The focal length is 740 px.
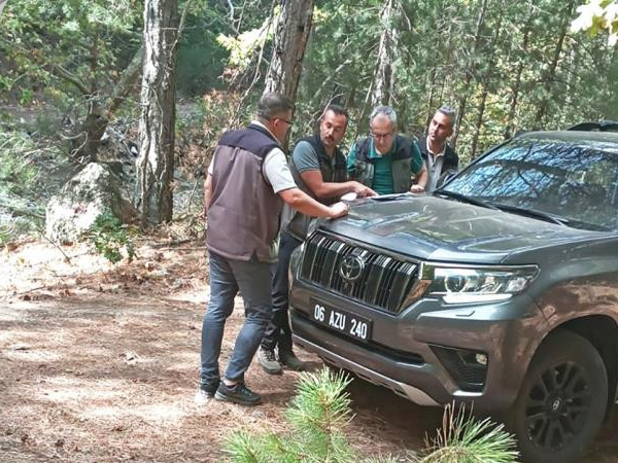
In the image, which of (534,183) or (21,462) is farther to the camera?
(534,183)

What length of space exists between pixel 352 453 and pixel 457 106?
16.0 m

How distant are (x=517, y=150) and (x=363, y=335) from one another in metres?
2.17

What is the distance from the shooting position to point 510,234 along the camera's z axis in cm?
429

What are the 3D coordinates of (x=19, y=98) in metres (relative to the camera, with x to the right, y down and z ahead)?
(-6.17, -2.84, 15.87)

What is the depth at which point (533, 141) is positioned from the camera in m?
5.57

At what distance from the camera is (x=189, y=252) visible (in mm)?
10057

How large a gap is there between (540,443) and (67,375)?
10.5 ft

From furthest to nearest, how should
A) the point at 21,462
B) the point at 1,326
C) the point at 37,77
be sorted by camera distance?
1. the point at 37,77
2. the point at 1,326
3. the point at 21,462

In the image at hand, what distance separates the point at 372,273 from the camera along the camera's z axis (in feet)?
14.1

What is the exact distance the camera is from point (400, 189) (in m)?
5.88

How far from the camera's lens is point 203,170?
41.7 feet

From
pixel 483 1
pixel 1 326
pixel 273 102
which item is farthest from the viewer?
pixel 483 1

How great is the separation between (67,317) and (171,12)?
5.45 m

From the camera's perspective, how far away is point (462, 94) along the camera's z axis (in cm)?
1673

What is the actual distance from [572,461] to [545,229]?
1.38 metres

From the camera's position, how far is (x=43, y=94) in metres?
15.4

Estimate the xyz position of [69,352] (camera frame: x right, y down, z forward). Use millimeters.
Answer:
(-1860, 941, 5780)

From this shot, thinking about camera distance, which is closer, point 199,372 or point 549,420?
point 549,420

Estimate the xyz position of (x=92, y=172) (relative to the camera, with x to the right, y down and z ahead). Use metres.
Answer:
(-3.19, -0.87, 10.95)

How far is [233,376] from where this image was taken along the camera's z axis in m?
4.75

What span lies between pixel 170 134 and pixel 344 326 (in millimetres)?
7192

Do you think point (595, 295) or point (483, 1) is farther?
point (483, 1)
